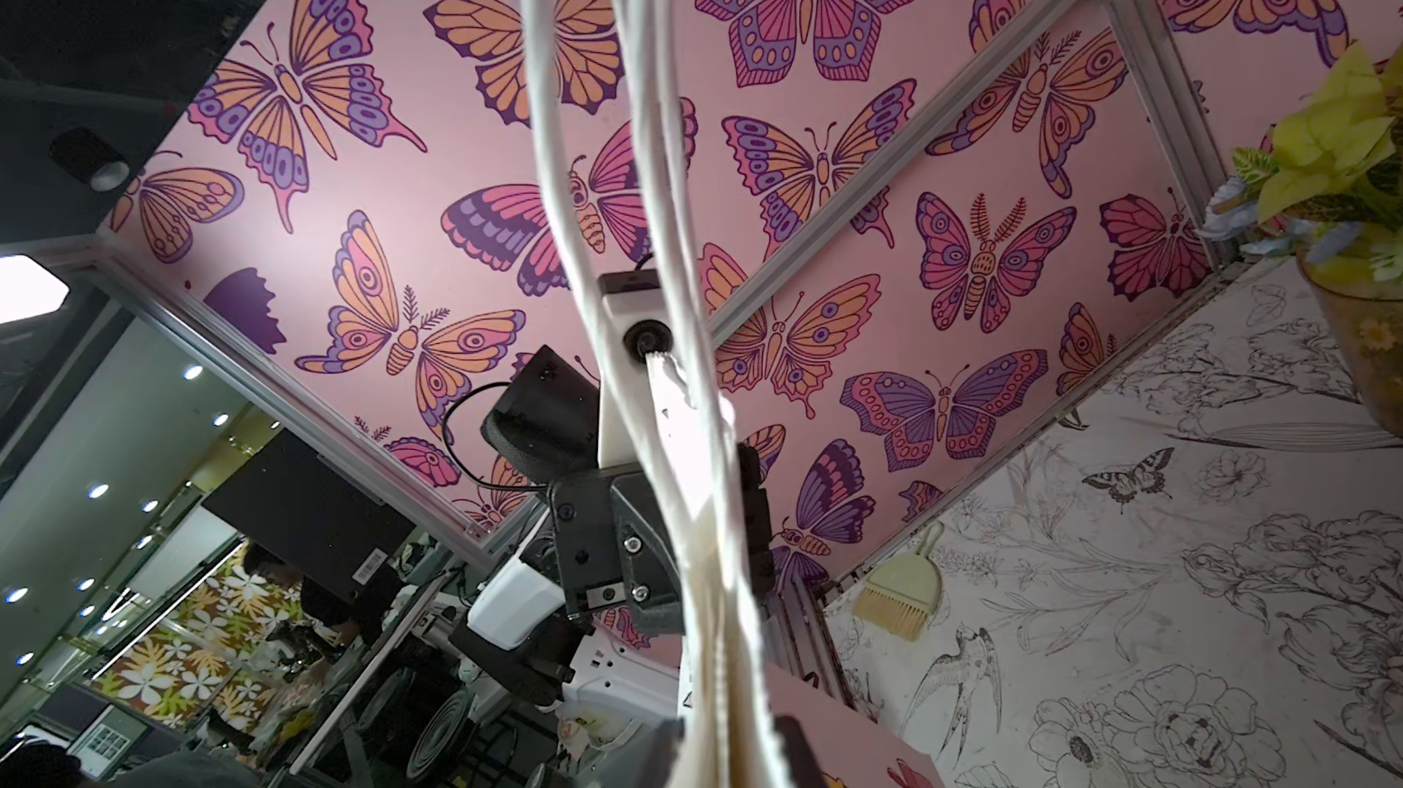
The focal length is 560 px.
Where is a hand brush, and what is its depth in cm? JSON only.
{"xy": [900, 591], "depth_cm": 74.4}
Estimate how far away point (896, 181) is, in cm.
68.3
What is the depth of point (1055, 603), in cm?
58.6
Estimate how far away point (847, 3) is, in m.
0.611
